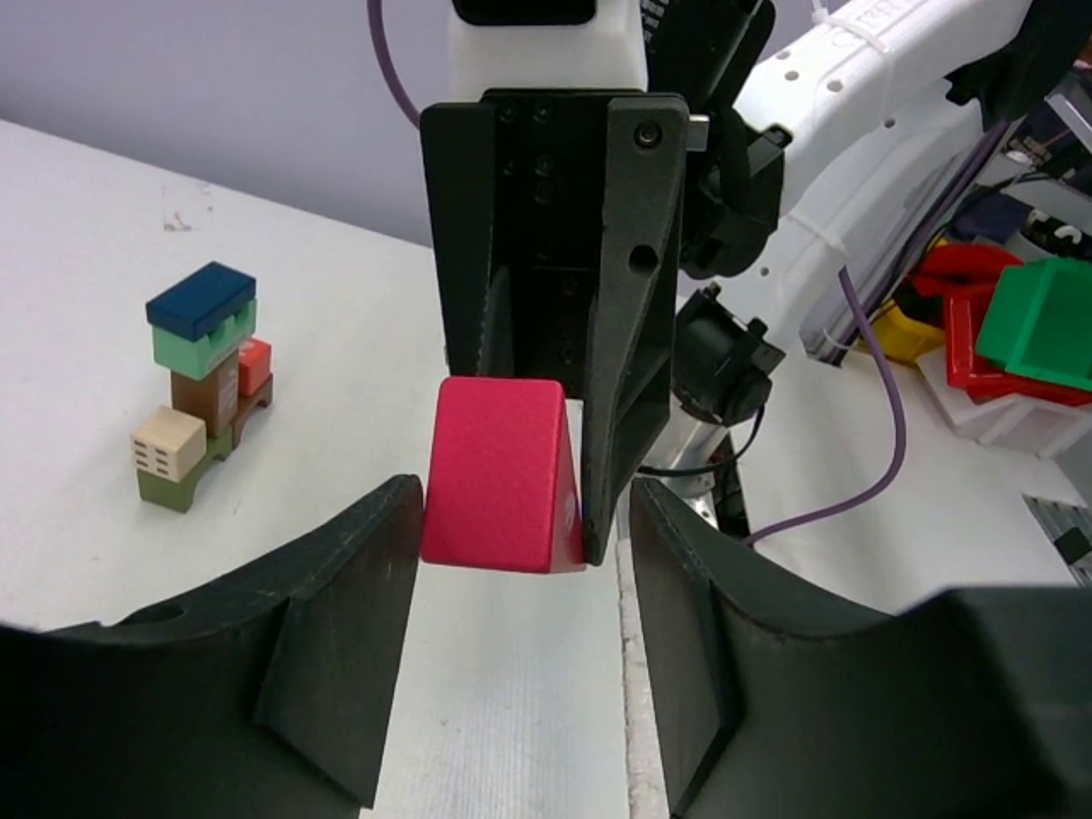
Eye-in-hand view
On a slide of this picture viewed from its printed side, which way from the blue block seen at x=207, y=297 is the red block seen at x=502, y=504, left or right?
right
If the red block seen at x=502, y=504 started tipping sideways toward the green block seen at x=191, y=359, which side of the red block seen at x=502, y=504, right or left as the camera sees it, would need a brace?
left
A horizontal line sweeps down the photo from the top edge. Which of the red block seen at x=502, y=504 or the blue block seen at x=207, y=297 does it touch first?
the blue block
